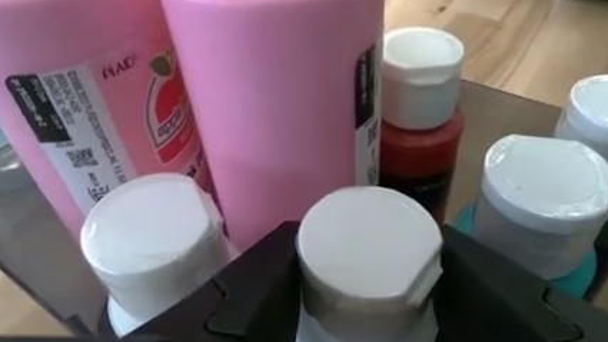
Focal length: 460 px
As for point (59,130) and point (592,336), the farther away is point (59,130).
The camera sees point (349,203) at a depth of 10cm.
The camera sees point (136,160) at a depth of 12cm.
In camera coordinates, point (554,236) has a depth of 9cm.
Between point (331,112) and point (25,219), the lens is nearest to point (331,112).
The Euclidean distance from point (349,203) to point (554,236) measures 4cm.
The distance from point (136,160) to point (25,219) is 7cm.
